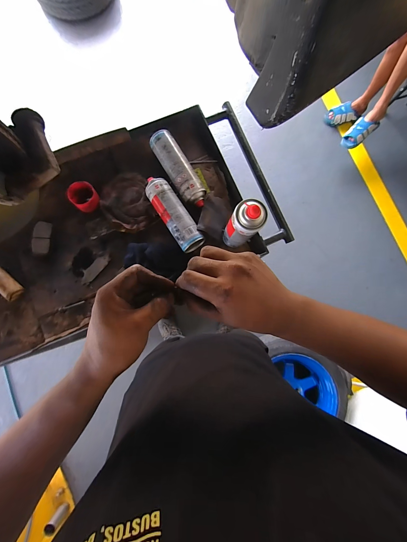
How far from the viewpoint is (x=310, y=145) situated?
55.28 inches

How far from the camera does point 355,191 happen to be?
1443mm

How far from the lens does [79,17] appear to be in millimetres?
1442

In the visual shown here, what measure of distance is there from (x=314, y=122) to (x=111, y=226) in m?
1.43

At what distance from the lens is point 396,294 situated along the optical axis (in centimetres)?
140.7

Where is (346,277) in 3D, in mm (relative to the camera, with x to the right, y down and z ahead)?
(858, 38, 1396)

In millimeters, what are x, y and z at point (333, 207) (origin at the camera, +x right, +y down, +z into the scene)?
(801, -391, 1427)

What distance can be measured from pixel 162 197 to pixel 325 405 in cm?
122.6

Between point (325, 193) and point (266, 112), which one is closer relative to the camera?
point (266, 112)

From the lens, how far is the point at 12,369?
4.137 ft

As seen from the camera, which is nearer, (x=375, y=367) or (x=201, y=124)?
(x=375, y=367)

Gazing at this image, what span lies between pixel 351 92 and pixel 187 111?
150.6 centimetres

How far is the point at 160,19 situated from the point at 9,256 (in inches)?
80.90

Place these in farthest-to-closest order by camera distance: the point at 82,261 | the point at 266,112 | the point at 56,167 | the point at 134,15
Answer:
the point at 134,15 > the point at 82,261 > the point at 56,167 > the point at 266,112

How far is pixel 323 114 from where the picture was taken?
1.46m

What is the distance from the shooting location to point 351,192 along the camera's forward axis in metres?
1.44

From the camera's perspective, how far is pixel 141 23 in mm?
1612

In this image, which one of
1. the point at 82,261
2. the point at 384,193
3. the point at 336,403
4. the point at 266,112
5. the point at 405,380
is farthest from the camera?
the point at 384,193

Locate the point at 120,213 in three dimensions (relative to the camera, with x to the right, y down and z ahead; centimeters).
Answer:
(-22.0, -15.2, 60.9)

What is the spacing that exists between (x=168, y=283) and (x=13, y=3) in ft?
7.31

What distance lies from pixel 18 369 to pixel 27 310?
1002 millimetres

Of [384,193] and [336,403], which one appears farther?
[384,193]

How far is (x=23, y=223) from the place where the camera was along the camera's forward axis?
583mm
